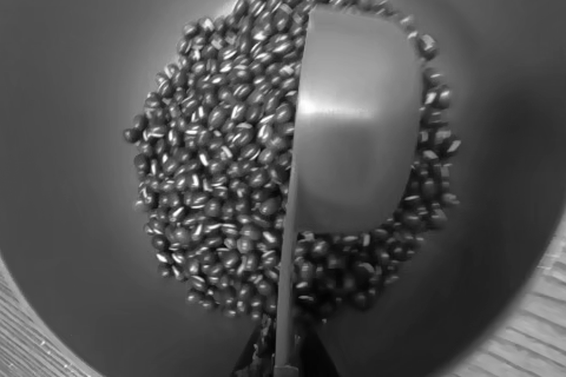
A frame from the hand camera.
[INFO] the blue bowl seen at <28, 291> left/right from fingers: 0.078 m left.
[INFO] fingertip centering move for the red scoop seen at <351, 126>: 0.013 m right / 0.051 m up.
